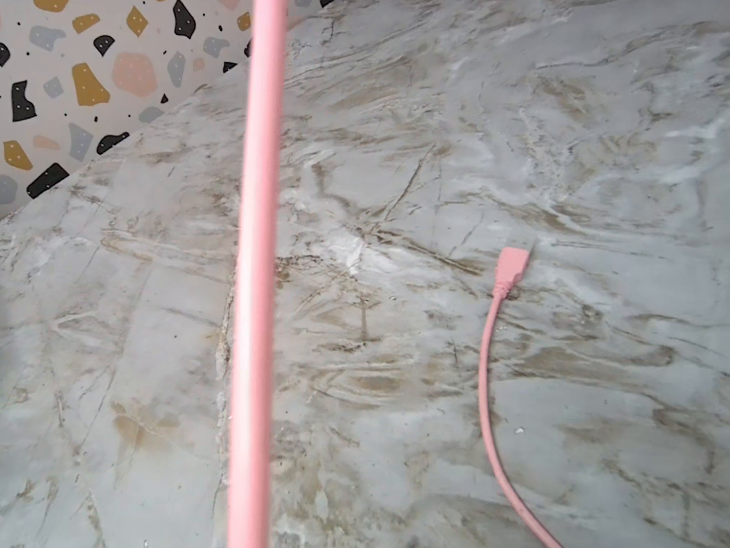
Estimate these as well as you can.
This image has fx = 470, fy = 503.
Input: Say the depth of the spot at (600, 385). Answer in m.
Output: Estimated at 0.272 metres.
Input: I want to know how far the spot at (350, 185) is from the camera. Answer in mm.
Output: Estimated at 405 millimetres.
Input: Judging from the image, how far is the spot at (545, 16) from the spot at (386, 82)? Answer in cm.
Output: Best guess: 15.8 centimetres.
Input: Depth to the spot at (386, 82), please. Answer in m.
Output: Roughly 0.504 metres.
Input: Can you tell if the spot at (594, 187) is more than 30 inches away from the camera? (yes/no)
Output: No.
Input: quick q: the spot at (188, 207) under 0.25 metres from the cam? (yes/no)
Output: No.
